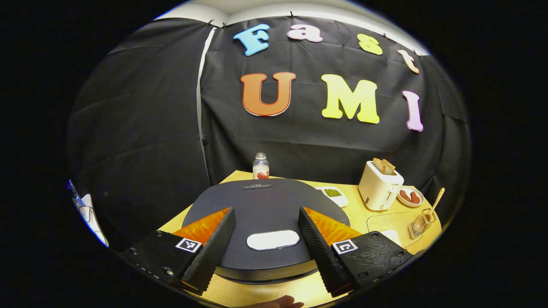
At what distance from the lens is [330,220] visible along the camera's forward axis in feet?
0.360

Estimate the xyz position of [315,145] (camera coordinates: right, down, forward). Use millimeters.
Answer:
(213, -67, 676)

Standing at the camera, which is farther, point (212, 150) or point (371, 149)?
point (212, 150)

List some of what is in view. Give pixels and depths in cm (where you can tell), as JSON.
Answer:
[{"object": "clear chopstick holder", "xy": [422, 221]}, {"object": "plate", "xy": [408, 191]}, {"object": "pale oval button", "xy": [272, 240], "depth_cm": 11.1}, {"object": "rice cooker", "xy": [265, 214], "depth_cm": 16.0}, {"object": "wooden spoon", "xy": [437, 200]}]

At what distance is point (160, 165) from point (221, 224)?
772 millimetres

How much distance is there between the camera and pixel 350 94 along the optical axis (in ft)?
1.816

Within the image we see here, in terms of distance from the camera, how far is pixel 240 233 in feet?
0.393

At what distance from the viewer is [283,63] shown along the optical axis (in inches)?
22.56

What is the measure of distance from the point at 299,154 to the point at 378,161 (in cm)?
40.2

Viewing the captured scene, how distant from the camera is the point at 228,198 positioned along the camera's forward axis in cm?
20.1

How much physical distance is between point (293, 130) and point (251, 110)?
0.842ft

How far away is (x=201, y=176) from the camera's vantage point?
32.94 inches

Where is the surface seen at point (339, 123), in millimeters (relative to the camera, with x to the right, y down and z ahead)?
(330, -192, 619)

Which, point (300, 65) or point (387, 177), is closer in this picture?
point (387, 177)

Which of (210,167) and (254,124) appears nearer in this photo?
(254,124)

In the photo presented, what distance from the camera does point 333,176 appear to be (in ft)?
2.332

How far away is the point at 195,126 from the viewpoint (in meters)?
0.727
